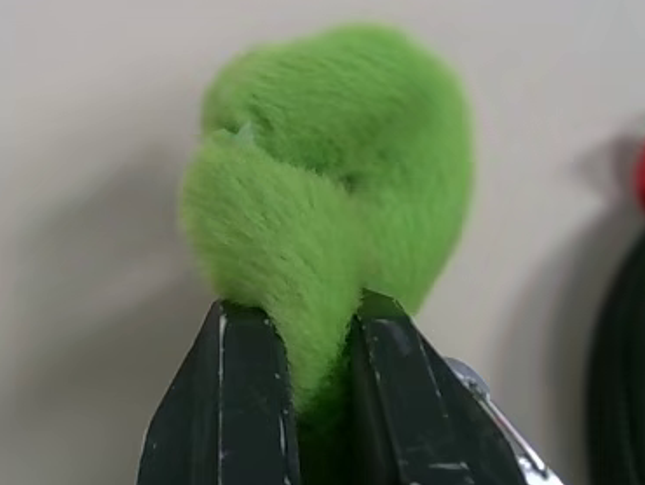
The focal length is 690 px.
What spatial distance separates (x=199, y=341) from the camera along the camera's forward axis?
0.08 metres

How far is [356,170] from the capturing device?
4.05 inches

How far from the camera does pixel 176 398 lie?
0.234 feet

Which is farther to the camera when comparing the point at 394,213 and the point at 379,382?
the point at 394,213

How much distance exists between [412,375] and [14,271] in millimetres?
84

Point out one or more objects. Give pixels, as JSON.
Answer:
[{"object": "fuzzy green ring", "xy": [328, 178]}]

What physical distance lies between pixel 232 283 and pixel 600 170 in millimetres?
118

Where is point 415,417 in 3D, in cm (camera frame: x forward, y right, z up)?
(6.9, 0.9, -1.7)

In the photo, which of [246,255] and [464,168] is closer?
[246,255]

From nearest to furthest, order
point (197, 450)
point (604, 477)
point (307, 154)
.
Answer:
point (197, 450)
point (307, 154)
point (604, 477)

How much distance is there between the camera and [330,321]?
8.0 cm

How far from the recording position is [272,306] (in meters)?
0.08

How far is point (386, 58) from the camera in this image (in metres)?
0.11

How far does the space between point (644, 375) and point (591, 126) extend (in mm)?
64

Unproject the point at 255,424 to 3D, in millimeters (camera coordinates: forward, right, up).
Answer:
(65, -7, -17)

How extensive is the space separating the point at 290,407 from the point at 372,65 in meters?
0.06

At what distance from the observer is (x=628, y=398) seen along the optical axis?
0.466 ft

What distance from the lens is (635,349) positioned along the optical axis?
5.67 inches
